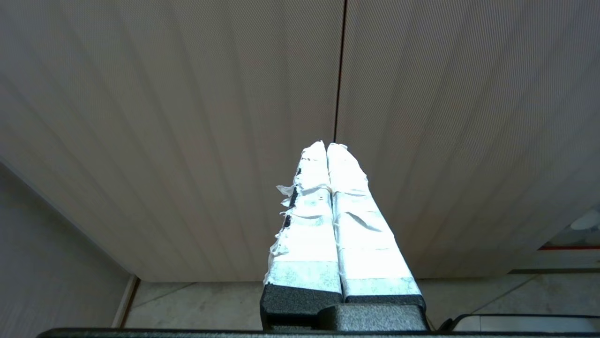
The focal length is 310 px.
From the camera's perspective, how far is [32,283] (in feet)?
1.462

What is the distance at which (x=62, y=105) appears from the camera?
11.43 inches

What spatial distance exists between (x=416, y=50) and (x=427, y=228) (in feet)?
1.078

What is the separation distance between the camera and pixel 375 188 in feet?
1.366

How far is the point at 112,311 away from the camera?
64.2 cm

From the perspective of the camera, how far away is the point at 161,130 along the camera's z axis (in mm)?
317

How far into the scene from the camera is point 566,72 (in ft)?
0.930

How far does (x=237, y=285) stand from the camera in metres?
0.719

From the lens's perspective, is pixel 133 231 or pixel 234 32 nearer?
pixel 234 32

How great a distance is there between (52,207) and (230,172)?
0.313 m

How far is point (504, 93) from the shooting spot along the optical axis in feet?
0.984

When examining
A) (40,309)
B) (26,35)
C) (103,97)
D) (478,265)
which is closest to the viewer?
(26,35)

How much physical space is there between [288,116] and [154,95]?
0.129 meters

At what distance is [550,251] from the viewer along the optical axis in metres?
0.671

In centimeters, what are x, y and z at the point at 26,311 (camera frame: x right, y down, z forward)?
(-40.2, 20.4, 44.3)

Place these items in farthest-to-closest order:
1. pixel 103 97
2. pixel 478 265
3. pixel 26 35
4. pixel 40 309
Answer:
1. pixel 478 265
2. pixel 40 309
3. pixel 103 97
4. pixel 26 35

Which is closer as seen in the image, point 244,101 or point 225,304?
point 244,101

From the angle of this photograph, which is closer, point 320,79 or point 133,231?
point 320,79

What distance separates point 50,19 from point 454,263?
69.8 centimetres

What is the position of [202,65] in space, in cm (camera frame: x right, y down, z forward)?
(-8.5, -9.5, 26.4)

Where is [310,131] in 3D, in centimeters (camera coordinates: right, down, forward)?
(1.1, -4.5, 32.8)

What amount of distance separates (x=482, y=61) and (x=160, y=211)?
16.80 inches

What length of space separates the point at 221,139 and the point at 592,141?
0.432 m
